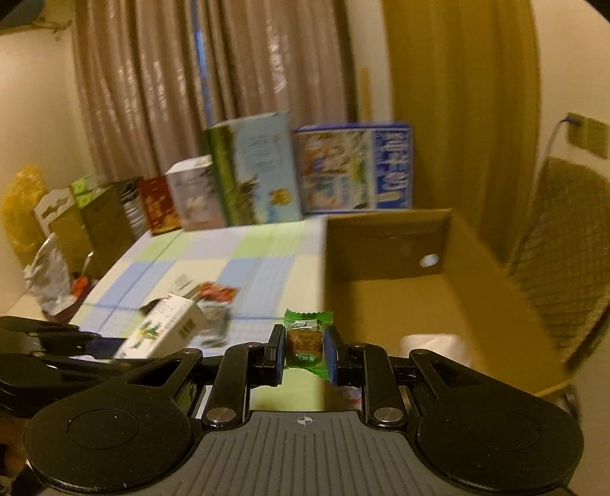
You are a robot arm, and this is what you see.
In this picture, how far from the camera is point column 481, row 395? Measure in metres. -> 0.057 metres
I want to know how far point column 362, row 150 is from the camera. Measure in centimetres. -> 62.9 centimetres
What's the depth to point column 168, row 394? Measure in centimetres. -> 6.1 centimetres
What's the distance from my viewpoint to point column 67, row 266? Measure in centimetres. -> 105.6 centimetres
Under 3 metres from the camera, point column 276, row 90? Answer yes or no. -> yes
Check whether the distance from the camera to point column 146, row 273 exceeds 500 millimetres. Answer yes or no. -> yes
